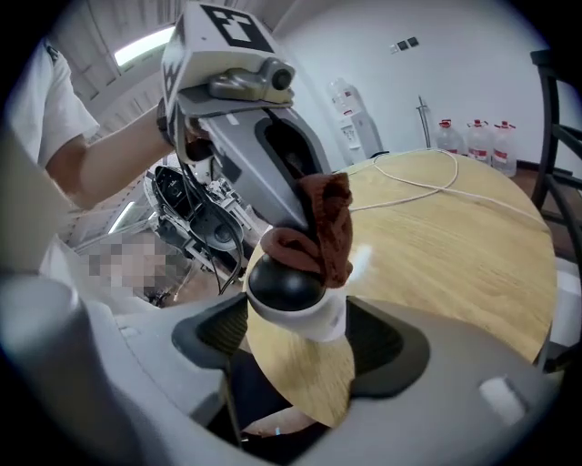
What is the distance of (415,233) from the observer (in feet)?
0.488

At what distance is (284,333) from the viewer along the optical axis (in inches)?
5.97

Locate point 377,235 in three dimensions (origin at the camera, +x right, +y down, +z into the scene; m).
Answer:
(0.122, 0.009, 0.184)

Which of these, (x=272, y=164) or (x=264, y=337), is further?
(x=264, y=337)

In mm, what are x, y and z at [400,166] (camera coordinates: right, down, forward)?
(260, -155, 271)

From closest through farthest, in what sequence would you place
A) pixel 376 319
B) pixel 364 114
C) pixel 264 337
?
pixel 376 319
pixel 264 337
pixel 364 114

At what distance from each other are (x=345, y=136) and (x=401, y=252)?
1837 millimetres

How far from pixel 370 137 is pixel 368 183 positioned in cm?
164.3

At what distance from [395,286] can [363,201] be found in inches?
7.17

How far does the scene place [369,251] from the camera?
17.4 cm

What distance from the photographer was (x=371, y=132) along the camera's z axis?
4.396 feet

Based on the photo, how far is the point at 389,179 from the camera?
26.0 cm

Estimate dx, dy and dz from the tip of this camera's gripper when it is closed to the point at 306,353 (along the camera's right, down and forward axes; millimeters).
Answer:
(20, 83, 13)

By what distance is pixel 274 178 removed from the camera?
0.283ft

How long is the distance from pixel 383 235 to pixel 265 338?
0.220m

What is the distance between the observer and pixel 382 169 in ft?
1.001

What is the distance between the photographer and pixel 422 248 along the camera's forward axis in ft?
0.426

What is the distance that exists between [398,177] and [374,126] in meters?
1.727

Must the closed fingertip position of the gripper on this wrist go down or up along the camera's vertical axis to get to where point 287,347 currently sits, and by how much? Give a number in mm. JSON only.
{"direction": "down", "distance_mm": 88}

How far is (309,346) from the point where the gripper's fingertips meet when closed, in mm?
83

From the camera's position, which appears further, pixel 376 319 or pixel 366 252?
pixel 366 252

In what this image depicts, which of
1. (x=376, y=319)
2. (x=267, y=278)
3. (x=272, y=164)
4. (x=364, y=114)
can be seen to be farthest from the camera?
(x=364, y=114)

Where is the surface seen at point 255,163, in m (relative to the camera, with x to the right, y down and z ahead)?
(-0.025, -0.042, 0.081)

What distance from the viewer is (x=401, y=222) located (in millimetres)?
173

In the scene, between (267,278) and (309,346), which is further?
(309,346)

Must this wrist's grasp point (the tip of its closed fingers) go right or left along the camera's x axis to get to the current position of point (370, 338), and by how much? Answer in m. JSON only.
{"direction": "right", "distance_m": 0.039}
